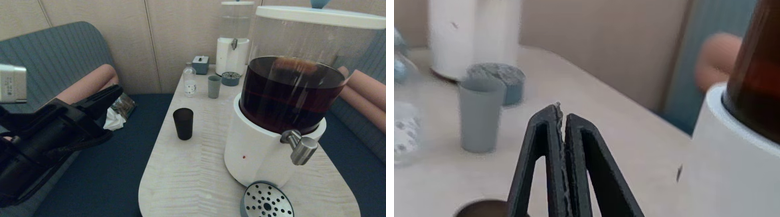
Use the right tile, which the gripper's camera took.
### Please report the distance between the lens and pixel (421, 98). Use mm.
875 millimetres

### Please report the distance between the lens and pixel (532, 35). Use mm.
1321 millimetres

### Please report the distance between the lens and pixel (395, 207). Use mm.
552 millimetres

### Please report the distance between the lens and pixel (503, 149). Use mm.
743 millimetres

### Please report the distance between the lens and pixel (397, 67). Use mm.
593 millimetres

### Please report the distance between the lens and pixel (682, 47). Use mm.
1657 millimetres

